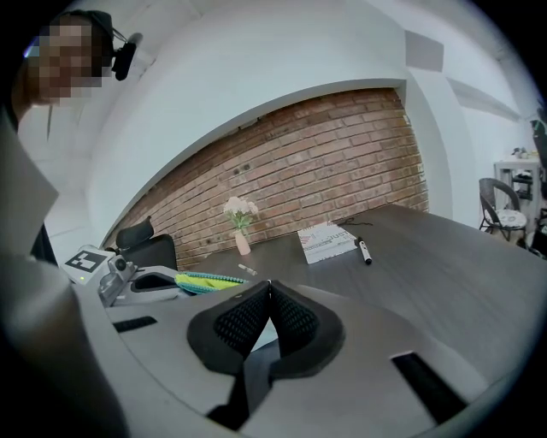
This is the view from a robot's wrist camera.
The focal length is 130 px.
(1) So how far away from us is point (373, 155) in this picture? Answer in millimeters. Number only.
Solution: 552
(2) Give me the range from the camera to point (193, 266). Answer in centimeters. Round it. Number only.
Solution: 97
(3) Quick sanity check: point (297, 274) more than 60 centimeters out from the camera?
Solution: no
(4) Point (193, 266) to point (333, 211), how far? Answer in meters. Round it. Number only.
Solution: 1.15
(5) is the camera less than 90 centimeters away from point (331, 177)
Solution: yes
